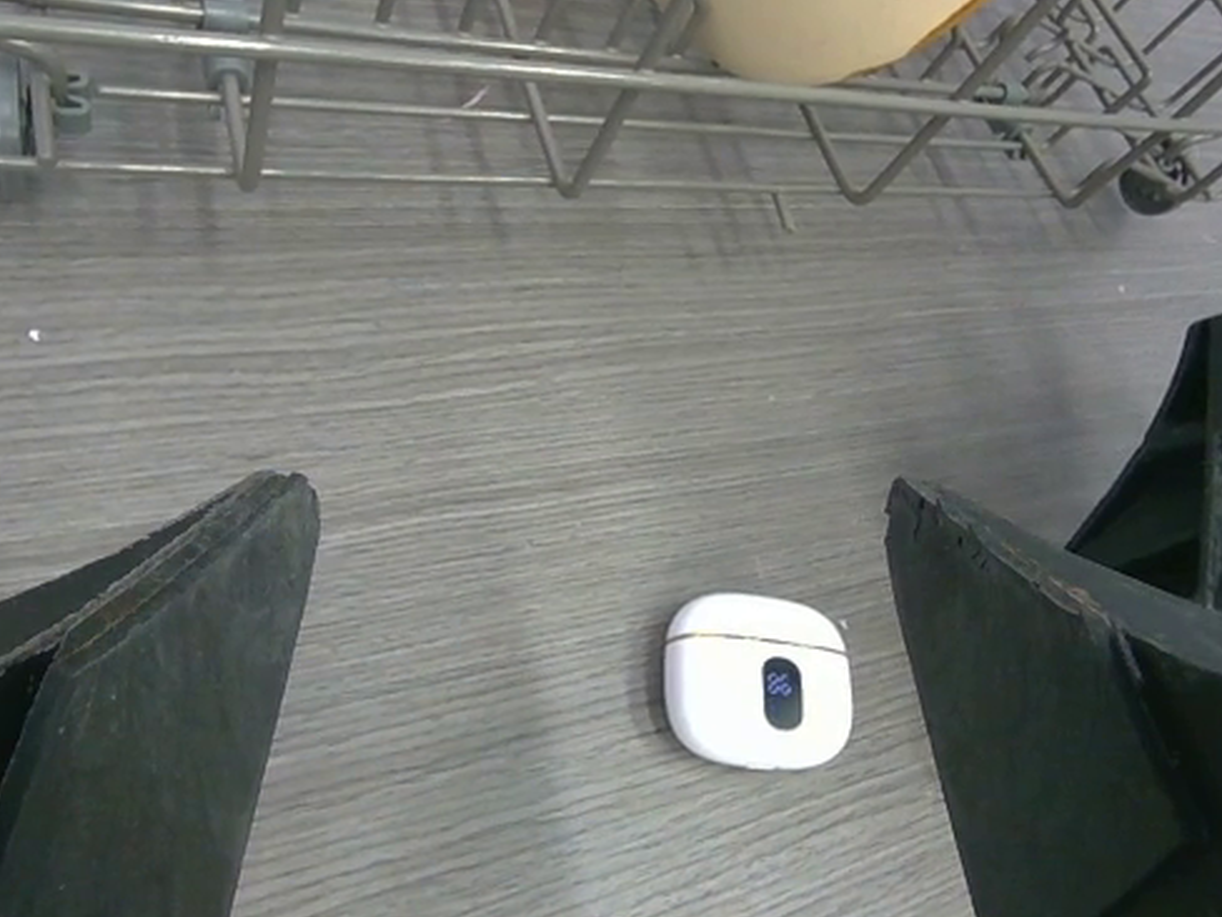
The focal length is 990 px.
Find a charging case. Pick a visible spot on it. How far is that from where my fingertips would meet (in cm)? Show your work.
Where the fingertips would meet: pixel (601, 504), depth ≈ 14.9 cm
Charging case: pixel (757, 665), depth ≈ 25.4 cm
Forward = object depth - fingertip depth = 25.4 - 14.9 = 10.5 cm
Right of the fingertips ≈ 3.8 cm
Down from the fingertips ≈ 5.4 cm
Total distance = √(forward² + right² + down²) = √(10.5² + 3.8² + 5.4²) = 12.4 cm
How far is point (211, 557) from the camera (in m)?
0.112
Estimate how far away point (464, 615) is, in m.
0.254
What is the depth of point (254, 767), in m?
0.125
